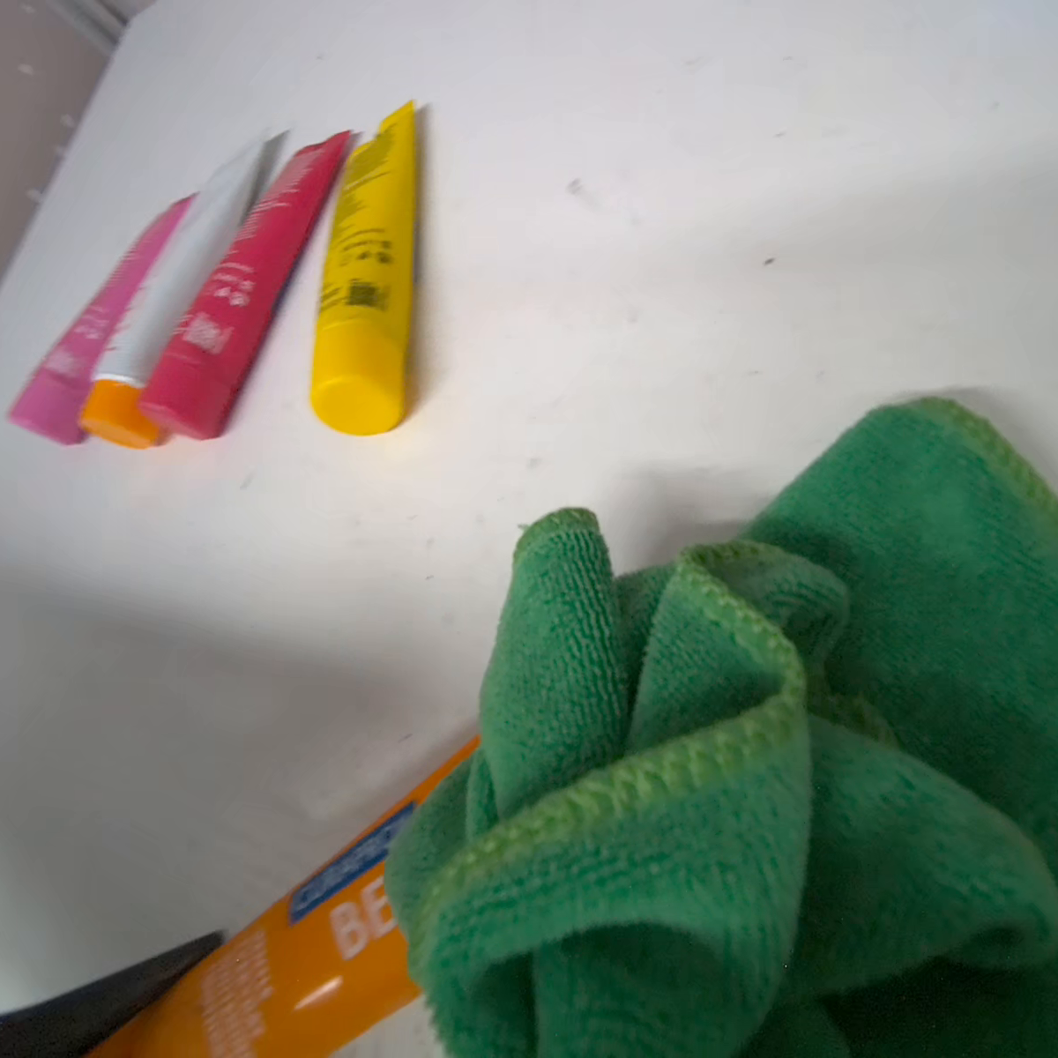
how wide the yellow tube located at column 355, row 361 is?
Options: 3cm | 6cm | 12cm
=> 3cm
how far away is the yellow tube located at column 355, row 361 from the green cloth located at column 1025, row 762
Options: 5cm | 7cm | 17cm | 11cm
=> 17cm
